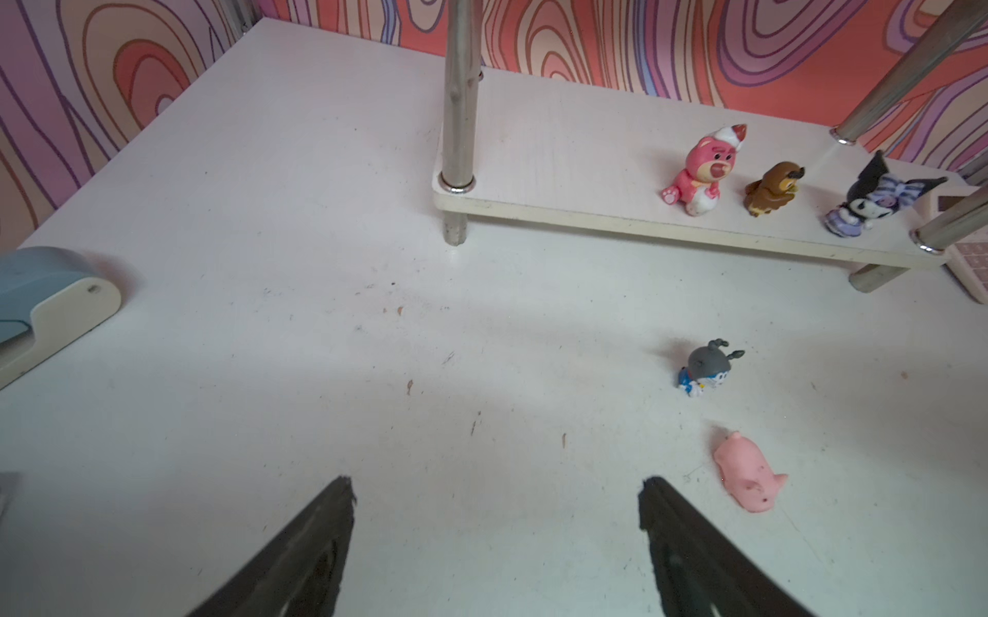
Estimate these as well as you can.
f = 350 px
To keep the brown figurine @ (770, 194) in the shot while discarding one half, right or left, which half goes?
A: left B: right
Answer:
A: left
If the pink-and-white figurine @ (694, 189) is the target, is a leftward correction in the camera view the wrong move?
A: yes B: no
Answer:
A: yes
